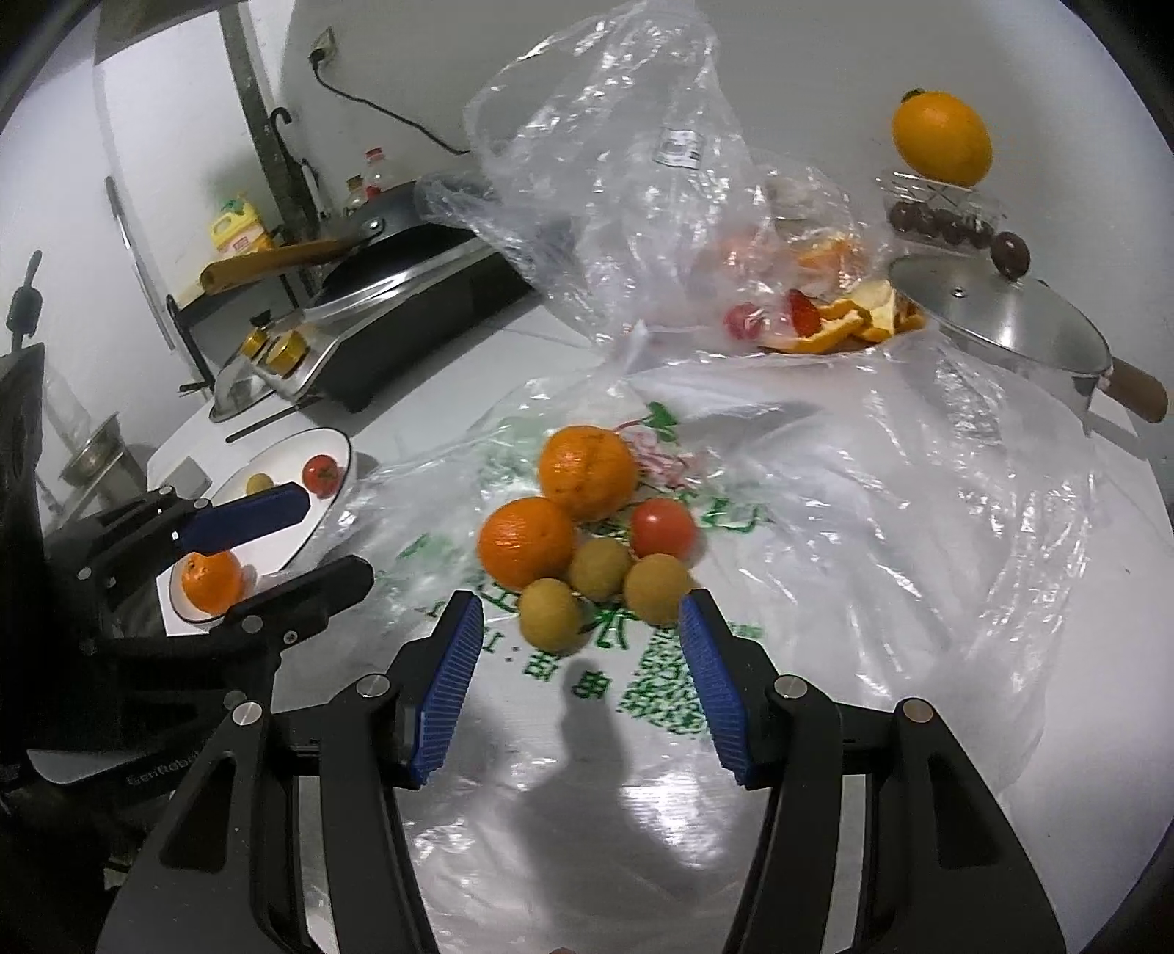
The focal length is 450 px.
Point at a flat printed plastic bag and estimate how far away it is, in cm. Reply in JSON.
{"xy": [660, 661], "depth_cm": 15.6}
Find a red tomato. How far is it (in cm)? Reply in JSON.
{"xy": [662, 526], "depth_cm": 17.3}
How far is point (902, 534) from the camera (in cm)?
12.5
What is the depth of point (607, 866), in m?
0.10
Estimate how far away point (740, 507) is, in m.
0.20
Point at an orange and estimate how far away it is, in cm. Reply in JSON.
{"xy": [210, 582], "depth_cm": 19.6}
